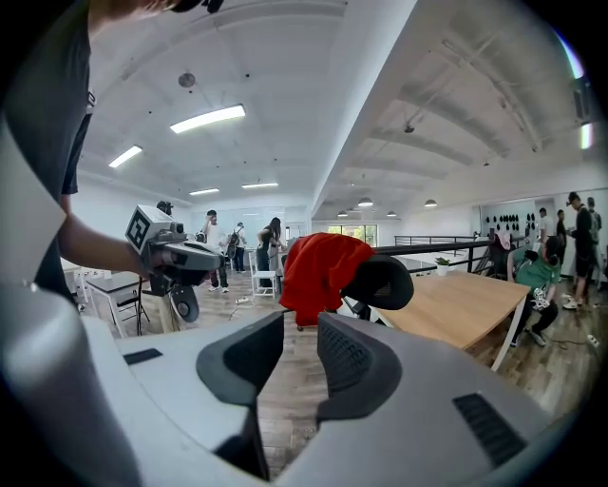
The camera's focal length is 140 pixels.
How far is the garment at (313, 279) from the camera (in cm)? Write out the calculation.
Actual size: about 16.8 cm
Edges: (295, 309), (342, 235)
Size in the image = sqrt((342 - 295)^2 + (309 - 235)^2) = 88 px
Depth = focal length * actual size / size in the image = 140 * 16.8 / 88 = 26.7 cm
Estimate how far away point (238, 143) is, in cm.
326.0
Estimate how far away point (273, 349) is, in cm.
8.4
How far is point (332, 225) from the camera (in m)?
6.068
